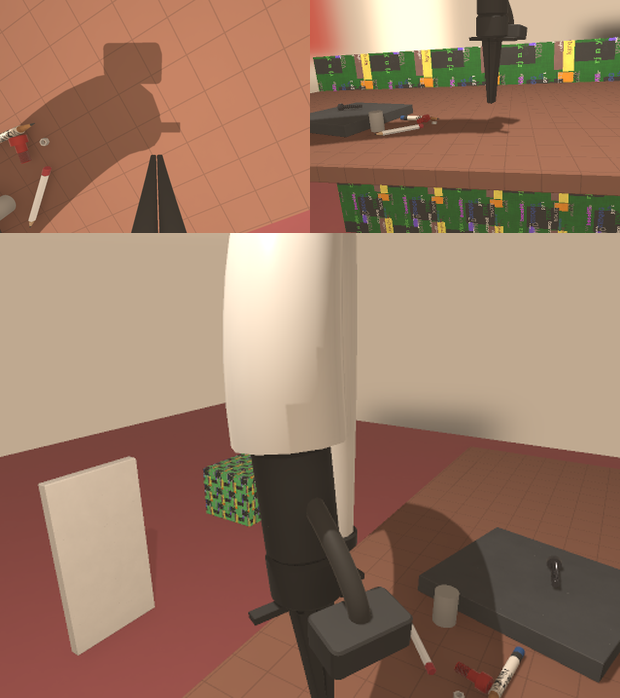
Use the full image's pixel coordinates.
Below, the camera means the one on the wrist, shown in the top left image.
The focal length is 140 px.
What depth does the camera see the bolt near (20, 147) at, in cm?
~18.6 cm.
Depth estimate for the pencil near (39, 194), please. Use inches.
~7.8 in.
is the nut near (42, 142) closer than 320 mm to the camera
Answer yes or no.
Yes.
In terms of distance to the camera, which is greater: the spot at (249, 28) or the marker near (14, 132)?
The marker near (14, 132).
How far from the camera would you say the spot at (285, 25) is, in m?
~0.153 m.
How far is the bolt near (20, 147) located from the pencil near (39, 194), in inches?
~2.8 in.
